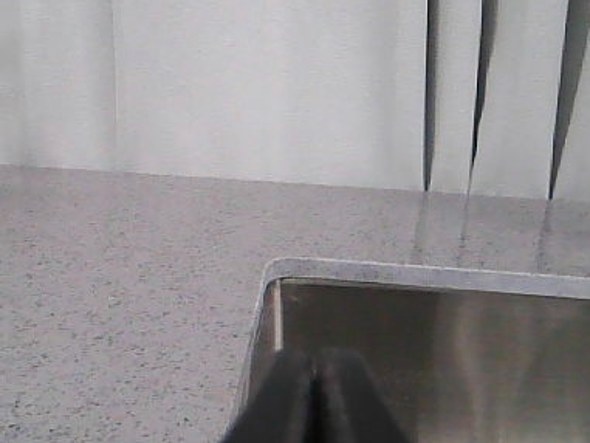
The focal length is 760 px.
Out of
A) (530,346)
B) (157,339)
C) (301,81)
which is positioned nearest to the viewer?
(157,339)

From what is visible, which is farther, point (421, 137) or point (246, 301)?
point (421, 137)

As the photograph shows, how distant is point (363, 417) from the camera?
3.75 inches

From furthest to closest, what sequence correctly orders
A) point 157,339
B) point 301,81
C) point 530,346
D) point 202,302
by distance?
point 301,81 → point 530,346 → point 202,302 → point 157,339

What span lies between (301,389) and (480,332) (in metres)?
0.43

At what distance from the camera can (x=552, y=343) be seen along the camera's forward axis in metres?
0.51

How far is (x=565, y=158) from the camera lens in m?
0.66

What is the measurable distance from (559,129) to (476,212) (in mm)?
109

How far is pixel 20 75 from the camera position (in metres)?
0.67

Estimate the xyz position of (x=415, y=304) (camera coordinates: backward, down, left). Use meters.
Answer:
(-0.518, 0.055, -0.081)

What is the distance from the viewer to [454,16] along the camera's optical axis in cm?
63.0

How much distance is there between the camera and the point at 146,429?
33.5 cm

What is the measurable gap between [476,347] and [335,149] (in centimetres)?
23.7

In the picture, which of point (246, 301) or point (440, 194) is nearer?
point (246, 301)

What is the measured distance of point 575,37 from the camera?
0.63 meters

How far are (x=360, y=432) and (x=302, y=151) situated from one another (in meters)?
0.59

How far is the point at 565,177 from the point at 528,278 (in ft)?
0.60

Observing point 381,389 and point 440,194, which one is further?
point 440,194

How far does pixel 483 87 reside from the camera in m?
0.65

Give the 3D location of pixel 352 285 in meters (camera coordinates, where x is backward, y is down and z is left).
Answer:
(-0.523, 0.043, -0.039)

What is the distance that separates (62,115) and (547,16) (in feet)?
1.38

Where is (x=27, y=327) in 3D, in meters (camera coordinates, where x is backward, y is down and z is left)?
(-0.413, 0.057, 0.144)

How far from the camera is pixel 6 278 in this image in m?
0.47
